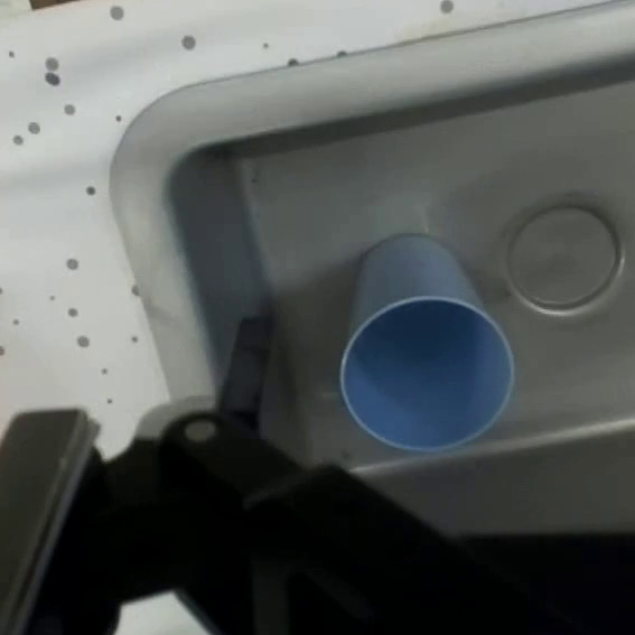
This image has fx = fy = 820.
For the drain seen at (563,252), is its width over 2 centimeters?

yes

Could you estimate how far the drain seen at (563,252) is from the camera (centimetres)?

about 27.5 centimeters

